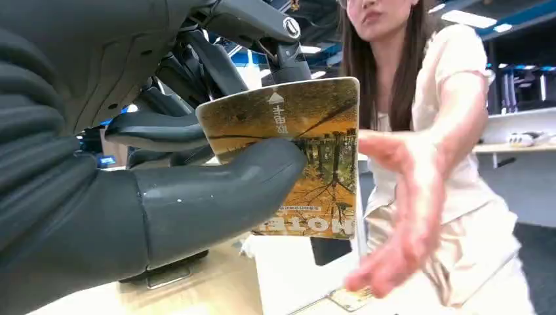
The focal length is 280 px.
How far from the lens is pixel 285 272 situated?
41.3cm

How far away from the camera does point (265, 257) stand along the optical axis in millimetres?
401

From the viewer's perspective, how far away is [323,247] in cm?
32.2

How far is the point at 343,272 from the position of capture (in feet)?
1.487

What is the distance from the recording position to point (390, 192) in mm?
710

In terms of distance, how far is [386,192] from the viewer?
2.351 feet

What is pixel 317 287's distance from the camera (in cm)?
43.3
